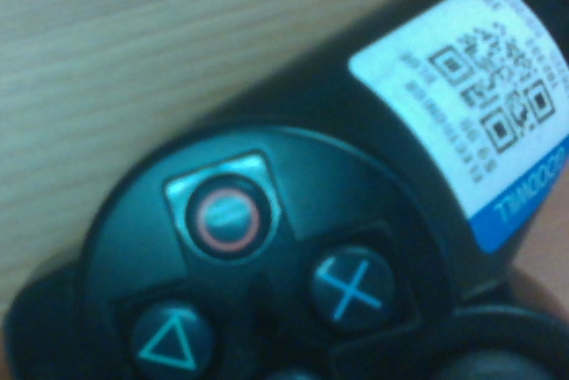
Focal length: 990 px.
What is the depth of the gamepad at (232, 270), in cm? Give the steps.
Physical size ≈ 6.3 cm
Endpoints: (25, 287), (516, 249)
Size in the image = √((516 − 25)² + (287 − 249)²) = 492 px
Depth = focal length × physical size / size in the image = 990 × 6.3 / 492 = 12.7 cm
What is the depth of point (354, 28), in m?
0.14
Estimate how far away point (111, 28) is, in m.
0.16
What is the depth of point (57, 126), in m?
0.16
